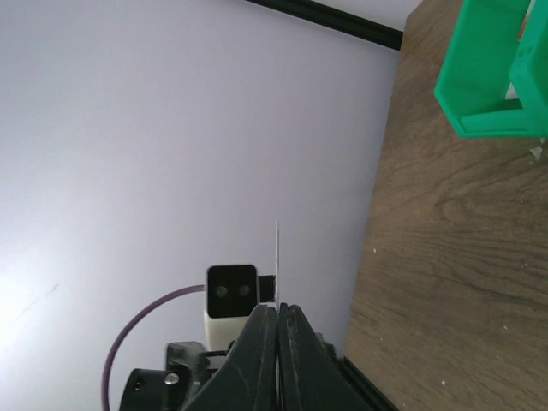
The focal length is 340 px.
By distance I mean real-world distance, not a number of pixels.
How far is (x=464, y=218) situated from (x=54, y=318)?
71.7 cm

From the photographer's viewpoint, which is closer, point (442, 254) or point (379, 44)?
point (442, 254)

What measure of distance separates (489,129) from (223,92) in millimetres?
507

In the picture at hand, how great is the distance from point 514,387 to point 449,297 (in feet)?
0.373

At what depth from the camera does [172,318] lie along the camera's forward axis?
656mm

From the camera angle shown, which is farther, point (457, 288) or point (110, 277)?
point (110, 277)

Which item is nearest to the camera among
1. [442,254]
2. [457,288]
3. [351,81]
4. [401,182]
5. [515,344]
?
[515,344]

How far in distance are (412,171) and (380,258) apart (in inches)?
6.19

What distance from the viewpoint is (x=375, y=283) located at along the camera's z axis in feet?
1.900

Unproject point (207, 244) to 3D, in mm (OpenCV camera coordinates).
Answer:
(-132, 79, 681)

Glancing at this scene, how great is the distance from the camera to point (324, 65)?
74.0 centimetres

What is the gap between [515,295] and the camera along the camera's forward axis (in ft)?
1.042

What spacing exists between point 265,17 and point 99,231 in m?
0.568

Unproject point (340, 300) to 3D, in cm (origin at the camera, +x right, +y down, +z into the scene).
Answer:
(14.6, 20.5, 71.7)

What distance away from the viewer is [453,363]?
371 mm

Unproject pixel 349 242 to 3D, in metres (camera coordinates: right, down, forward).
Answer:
(0.168, 0.081, 0.727)

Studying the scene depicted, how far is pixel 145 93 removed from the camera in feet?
2.213

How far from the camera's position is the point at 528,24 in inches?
10.74

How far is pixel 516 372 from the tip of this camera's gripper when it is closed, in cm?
32.1

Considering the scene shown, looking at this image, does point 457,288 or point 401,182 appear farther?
point 401,182

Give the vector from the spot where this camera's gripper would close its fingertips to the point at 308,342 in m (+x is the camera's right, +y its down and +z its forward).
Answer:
(0.006, -0.006, -0.025)

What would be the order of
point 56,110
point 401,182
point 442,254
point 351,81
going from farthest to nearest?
point 351,81 → point 56,110 → point 401,182 → point 442,254

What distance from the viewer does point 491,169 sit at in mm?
380

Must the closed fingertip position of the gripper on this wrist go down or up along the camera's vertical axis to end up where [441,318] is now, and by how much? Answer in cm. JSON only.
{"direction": "down", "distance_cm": 10.4}

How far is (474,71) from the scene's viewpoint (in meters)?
0.380

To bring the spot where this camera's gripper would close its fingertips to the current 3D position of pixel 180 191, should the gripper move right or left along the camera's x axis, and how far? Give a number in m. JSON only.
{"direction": "left", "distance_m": 0.188}

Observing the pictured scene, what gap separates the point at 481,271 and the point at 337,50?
574 mm
